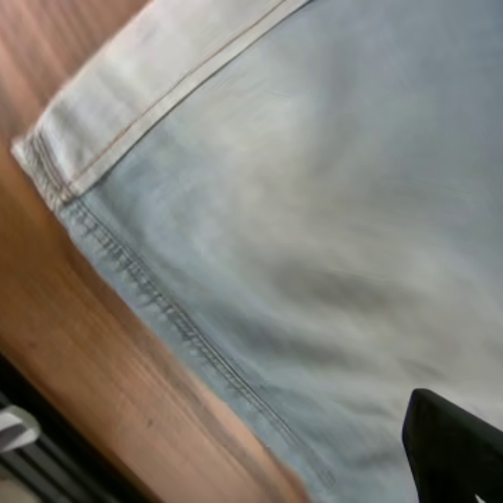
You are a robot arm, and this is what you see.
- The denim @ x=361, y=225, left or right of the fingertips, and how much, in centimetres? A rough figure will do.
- 7 cm right
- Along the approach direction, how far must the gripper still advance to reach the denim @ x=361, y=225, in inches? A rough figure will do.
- 5 in
